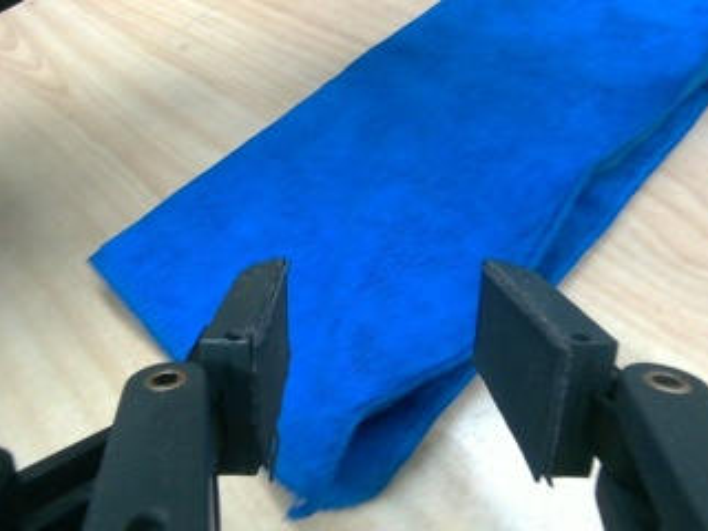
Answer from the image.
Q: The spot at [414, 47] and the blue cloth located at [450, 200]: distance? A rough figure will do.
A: 0.11 meters
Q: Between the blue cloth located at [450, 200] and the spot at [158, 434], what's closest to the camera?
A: The spot at [158, 434]
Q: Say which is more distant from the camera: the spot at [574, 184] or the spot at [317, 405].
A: The spot at [574, 184]
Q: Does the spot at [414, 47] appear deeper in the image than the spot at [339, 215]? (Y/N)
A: Y
